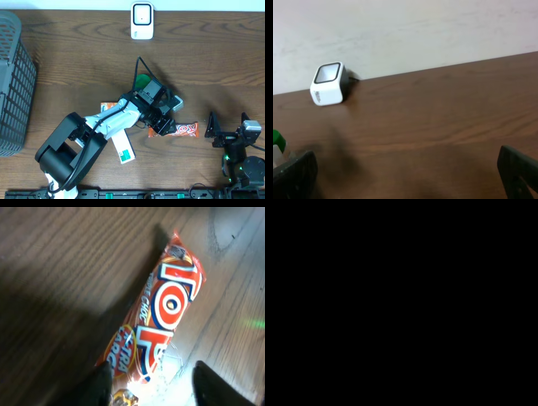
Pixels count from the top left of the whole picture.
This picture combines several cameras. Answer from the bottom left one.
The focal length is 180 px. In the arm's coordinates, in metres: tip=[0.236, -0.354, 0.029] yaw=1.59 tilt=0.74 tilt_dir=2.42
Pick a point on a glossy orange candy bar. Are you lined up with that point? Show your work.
Glossy orange candy bar: pixel (169, 306)
Going straight down, the gripper lands at: (139, 365)
Gap right in the picture ≈ 0.021 m
Gap up in the picture ≈ 0.035 m
Picture right, in the arm's axes = (cos(yaw), sin(yaw)) = (cos(1.59), sin(1.59)) = (-0.019, 1.000)
Picture up, in the arm's axes = (-sin(yaw), cos(yaw)) = (-1.000, -0.019)
Move = gap right × picture right + gap up × picture up = 0.021 × (-0.019, 1.000) + 0.035 × (-1.000, -0.019) = (-0.035, 0.020) m
Goal = tip + move = (0.236, -0.354) + (-0.035, 0.020) = (0.201, -0.334) m
Length of the move = √((-0.035)² + 0.020²) = 0.040 m
Lined up (within 0.02 m)? 0.040 ≥ 0.02, so no
